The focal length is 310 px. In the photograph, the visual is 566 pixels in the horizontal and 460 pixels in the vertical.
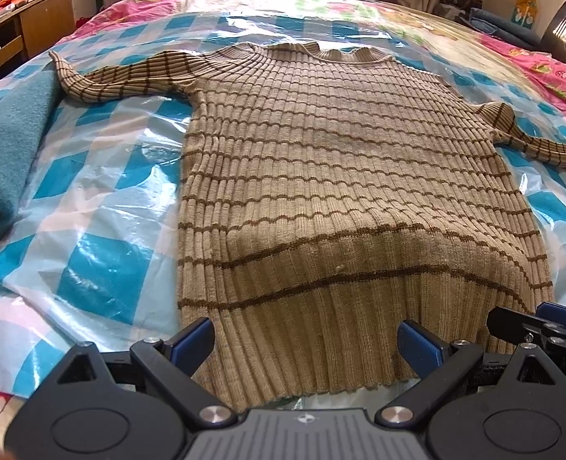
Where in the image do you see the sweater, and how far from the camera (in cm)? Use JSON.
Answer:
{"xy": [344, 178], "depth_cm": 25.9}

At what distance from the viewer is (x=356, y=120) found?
32.3 centimetres

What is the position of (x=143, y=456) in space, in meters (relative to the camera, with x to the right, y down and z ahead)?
(-0.027, 0.041, 0.041)

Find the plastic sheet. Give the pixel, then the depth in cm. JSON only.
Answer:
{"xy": [95, 220], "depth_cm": 20.5}

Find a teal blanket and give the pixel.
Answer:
(4, 149)

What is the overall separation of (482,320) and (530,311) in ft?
0.24

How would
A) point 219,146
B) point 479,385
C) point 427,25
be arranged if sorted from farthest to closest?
point 427,25 > point 219,146 > point 479,385

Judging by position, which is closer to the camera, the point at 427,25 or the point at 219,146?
the point at 219,146

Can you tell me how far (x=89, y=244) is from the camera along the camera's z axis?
0.620 ft

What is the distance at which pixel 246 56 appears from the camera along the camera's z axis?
0.40m

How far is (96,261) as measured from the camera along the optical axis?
18.3cm

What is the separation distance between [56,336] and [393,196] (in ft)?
0.85

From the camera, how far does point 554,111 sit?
20.28 inches

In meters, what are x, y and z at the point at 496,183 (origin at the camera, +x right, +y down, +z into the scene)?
(0.232, -0.056, 0.278)

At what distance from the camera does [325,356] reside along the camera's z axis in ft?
0.55

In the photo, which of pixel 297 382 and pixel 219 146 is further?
pixel 219 146

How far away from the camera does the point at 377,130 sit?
0.32m

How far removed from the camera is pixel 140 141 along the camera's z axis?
0.889 ft

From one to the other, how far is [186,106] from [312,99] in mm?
145

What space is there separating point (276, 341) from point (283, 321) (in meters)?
0.01
